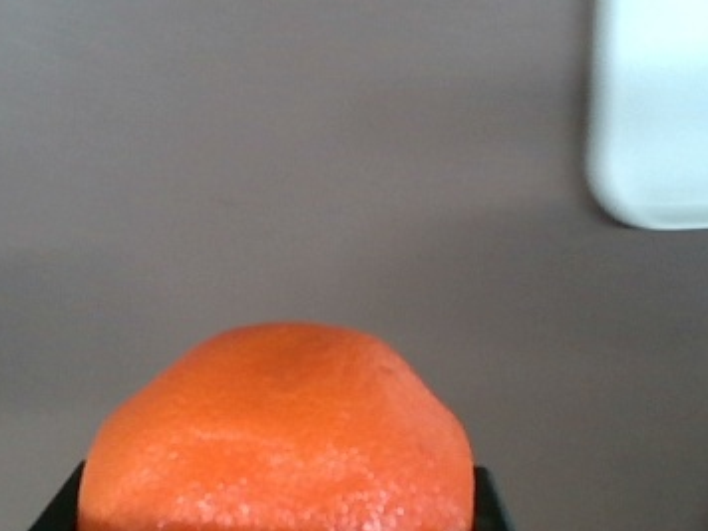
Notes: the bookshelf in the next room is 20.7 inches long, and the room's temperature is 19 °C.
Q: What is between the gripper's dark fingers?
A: An orange citrus fruit
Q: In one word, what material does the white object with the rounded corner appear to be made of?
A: Plastic
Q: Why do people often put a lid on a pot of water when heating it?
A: A lid traps heat so the water boils faster.
Q: Please tell me the depth of pixel (12, 277) as seen from the camera. Measure in meters. Return JSON.
A: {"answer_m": 0.359}
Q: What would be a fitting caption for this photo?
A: A close-up from a robot's gripper above a plain grey surface.
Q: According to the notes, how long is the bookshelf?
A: 20.7 inches
Q: Determine the distance from the orange located at (277, 484) to pixel (655, 462). Measure in meters. Return JSON.
A: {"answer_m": 0.337}
Q: The orange located at (277, 484) vs pixel (635, 128), which is nearer the lens? Return JSON.
A: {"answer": "orange located at (277, 484)"}
Q: Report the depth value at pixel (104, 144). Measure in meters. Return JSON.
A: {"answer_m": 0.344}
